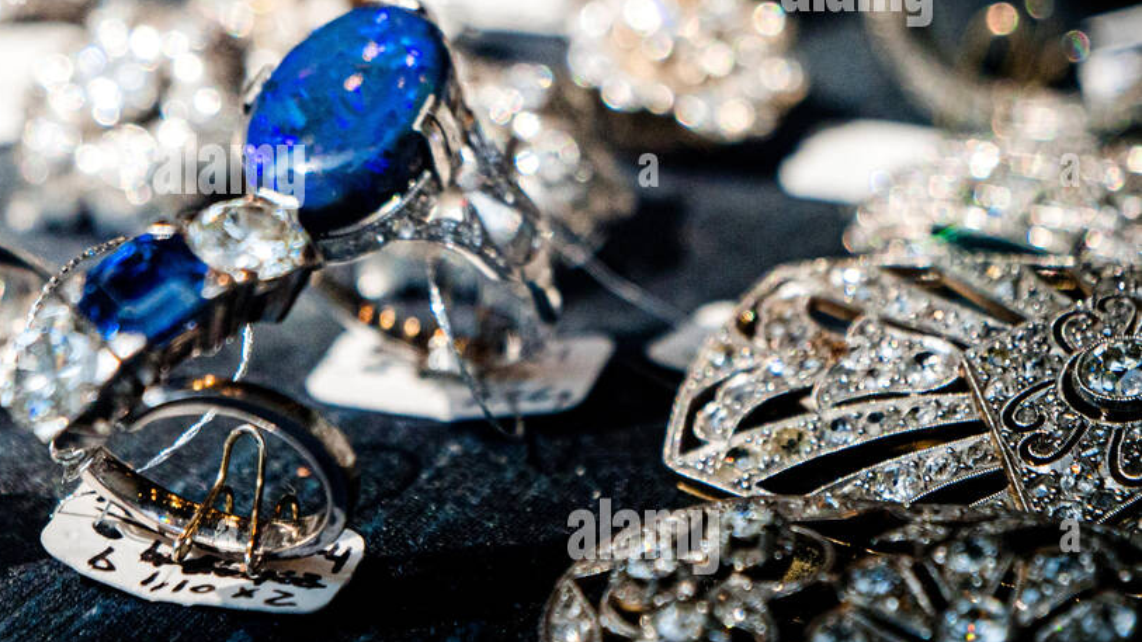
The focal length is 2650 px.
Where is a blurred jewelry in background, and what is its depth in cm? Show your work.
Pixel: (686, 49)
Edge pixels: (576, 7), (805, 93)
Apparent size = sqrt((805 - 576)**2 + (93 - 7)**2) = 245 px
Physical size ~ 1.6 cm
Depth = focal length * physical size / apparent size = 2650 * 1.6 / 245 = 17.3 cm
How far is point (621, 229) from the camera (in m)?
0.166
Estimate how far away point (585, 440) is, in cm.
14.5
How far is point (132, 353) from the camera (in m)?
0.125
